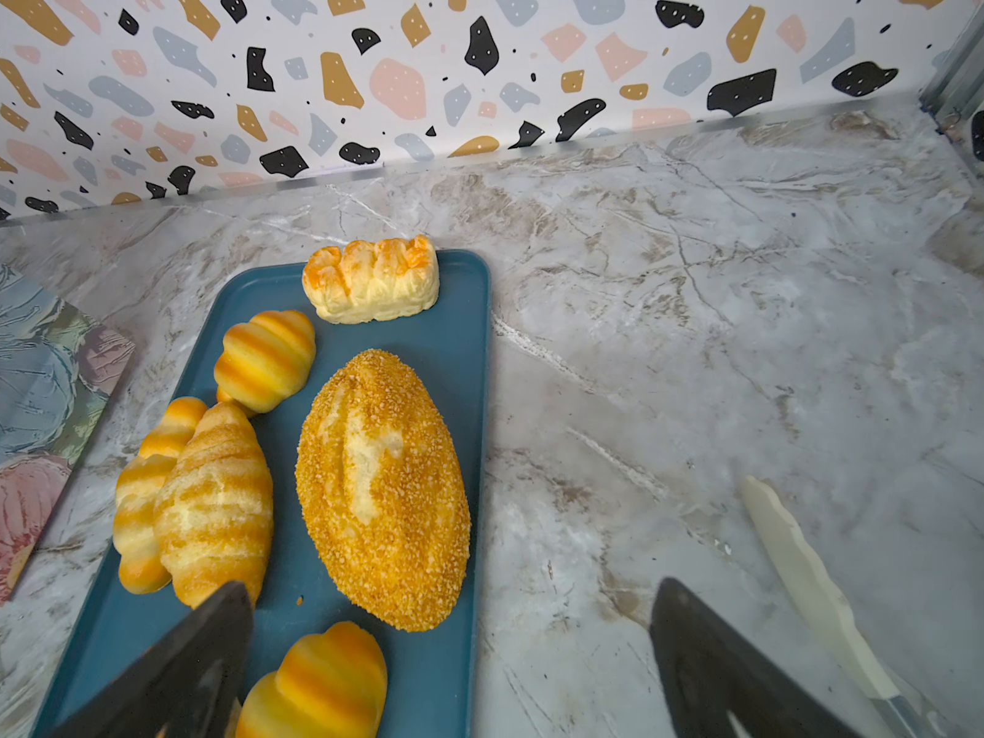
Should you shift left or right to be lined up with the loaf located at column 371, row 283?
left
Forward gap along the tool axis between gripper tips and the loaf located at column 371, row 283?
10.0 in
